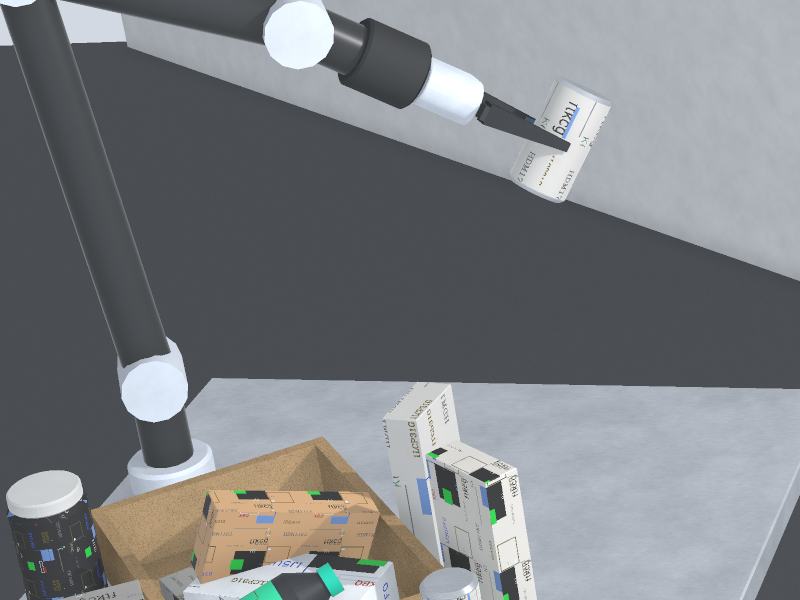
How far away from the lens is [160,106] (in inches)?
276.01

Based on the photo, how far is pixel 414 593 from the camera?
2.587 metres

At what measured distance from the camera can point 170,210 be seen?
20.680 ft

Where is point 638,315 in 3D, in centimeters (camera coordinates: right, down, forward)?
(48.2, 3.1, 536.1)

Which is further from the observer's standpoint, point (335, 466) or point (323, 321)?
point (323, 321)

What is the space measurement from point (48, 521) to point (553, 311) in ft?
9.580

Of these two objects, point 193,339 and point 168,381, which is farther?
point 193,339

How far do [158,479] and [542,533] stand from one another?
443 mm

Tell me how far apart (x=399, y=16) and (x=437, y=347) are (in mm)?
1197

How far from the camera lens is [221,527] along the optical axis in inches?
100.17

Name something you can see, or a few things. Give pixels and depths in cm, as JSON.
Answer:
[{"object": "box", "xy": [279, 528], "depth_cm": 256.8}]

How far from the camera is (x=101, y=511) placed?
107.33 inches

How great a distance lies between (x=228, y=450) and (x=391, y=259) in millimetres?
2861

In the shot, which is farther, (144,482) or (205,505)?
(144,482)

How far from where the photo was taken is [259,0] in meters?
2.692

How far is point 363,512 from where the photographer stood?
2.594 m

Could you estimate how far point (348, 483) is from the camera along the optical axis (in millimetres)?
2706

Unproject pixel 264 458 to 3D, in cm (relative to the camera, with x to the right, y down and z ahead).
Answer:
(-14.2, 16.6, 277.9)
